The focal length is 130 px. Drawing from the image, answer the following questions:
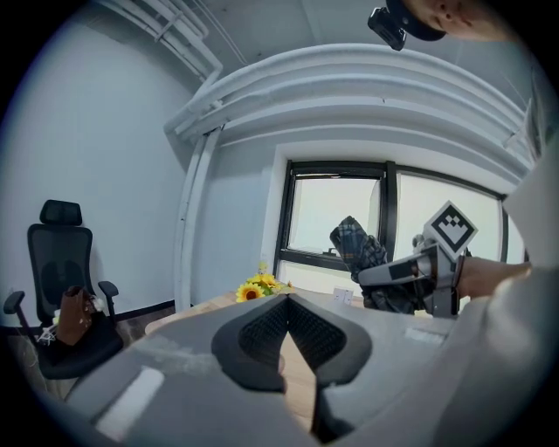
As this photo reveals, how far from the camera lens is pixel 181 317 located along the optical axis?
1.159 feet

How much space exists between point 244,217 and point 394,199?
47.44 inches

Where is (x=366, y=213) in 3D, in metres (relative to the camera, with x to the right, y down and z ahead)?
(0.711, -0.096, 0.990)

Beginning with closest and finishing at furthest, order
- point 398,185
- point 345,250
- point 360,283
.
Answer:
point 360,283, point 345,250, point 398,185

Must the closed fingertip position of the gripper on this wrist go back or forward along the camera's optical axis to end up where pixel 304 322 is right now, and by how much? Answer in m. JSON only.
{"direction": "back", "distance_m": 0.032}

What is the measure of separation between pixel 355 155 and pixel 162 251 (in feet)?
6.945

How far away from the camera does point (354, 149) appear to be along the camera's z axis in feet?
2.820

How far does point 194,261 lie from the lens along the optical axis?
1.241 m

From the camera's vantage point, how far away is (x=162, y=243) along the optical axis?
113.4cm

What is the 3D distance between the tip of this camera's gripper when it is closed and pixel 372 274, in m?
0.133

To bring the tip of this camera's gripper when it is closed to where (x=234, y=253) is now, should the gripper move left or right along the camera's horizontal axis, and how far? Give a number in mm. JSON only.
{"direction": "left", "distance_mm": 396}

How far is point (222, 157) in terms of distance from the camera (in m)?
1.262

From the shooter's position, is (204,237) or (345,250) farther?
(204,237)

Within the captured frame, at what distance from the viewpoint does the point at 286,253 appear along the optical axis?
115.5 centimetres

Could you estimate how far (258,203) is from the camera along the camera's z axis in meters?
0.974

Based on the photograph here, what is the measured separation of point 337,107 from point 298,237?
1.111m

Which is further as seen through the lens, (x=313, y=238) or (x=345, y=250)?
(x=313, y=238)

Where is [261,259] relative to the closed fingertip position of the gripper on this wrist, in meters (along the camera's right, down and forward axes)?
(-0.149, 0.196, 0.805)

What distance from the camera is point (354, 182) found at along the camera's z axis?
1.030 meters

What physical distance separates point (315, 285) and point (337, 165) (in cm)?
108.1

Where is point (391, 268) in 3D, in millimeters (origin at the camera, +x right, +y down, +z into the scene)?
(148, 59, 142)

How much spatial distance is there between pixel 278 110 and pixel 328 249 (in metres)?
1.238

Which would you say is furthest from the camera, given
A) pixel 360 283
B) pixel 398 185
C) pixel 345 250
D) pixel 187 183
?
pixel 187 183

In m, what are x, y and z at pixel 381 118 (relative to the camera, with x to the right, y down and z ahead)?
(0.740, -0.794, 0.672)

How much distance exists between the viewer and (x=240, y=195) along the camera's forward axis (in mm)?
1087

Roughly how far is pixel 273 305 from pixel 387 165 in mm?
1299
